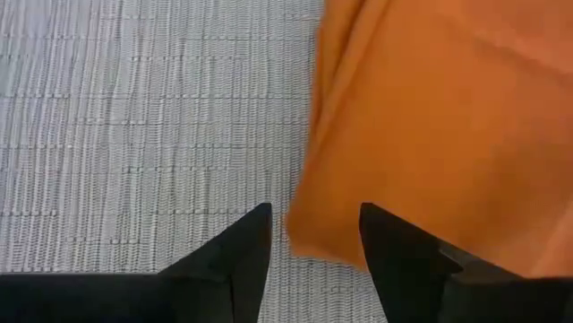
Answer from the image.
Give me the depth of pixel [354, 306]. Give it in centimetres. 13.2cm
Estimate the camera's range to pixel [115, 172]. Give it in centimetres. 13.5cm
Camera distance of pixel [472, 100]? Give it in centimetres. 13.5cm
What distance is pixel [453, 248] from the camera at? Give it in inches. 2.7in
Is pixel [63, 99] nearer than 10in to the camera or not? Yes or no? yes
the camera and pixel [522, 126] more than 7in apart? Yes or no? no
